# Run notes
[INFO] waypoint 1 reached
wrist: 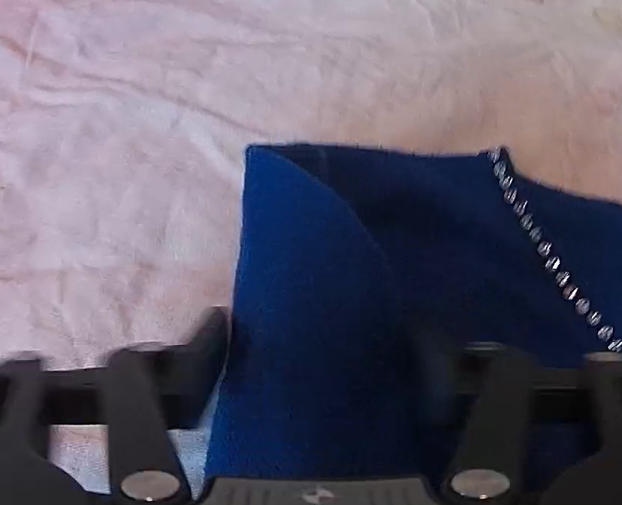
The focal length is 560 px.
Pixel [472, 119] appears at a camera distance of 23.9 cm.
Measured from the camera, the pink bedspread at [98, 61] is 22.1 cm away.
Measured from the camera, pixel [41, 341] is 15.7 cm away.
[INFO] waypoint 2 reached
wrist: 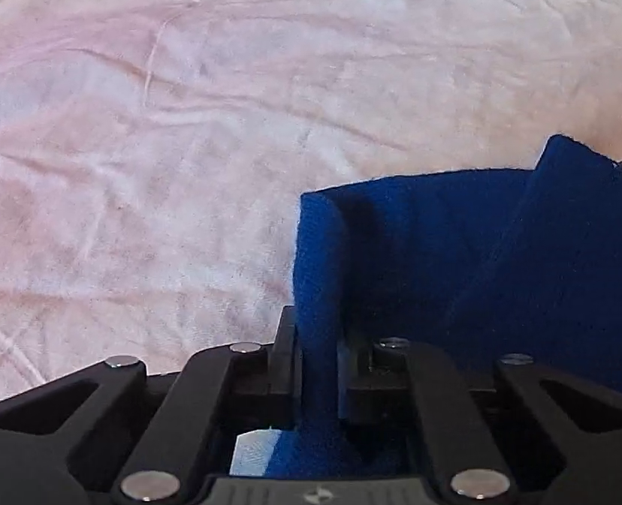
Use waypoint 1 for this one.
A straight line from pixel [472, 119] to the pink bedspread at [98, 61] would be 16.8 cm long.
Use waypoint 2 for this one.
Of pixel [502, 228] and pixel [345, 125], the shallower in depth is pixel [502, 228].
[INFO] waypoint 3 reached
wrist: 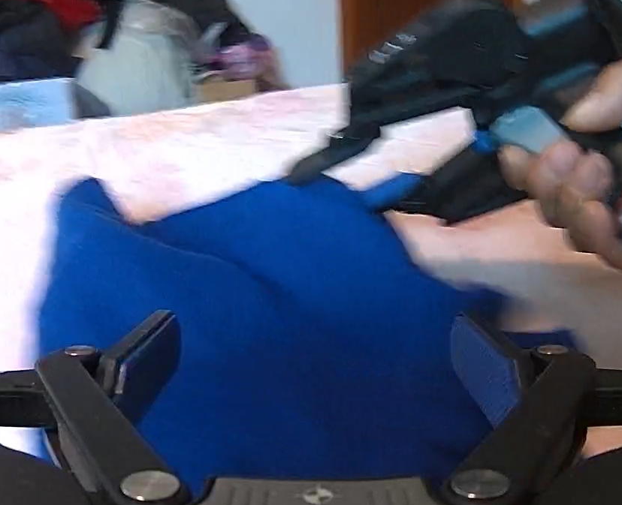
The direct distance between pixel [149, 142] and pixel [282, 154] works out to 13.9 cm.
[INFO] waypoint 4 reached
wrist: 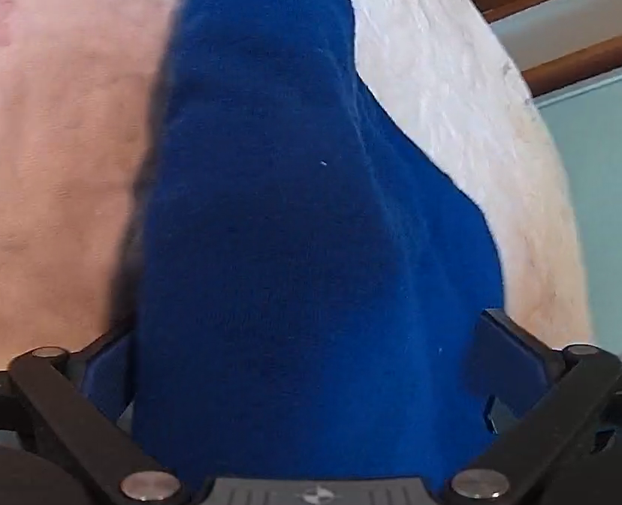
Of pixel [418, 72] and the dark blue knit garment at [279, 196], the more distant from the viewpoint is pixel [418, 72].
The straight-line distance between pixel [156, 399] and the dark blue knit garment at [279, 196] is 5.6 cm.
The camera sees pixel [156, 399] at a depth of 11.5 cm.
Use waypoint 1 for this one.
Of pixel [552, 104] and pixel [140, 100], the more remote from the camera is pixel [552, 104].
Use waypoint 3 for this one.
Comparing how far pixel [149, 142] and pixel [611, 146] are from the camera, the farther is pixel [149, 142].
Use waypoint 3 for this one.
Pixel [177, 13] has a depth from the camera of 169.7 cm.
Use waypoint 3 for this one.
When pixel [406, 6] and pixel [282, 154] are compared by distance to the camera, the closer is pixel [282, 154].
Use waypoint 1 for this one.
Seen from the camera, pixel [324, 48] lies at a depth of 24.8 cm.
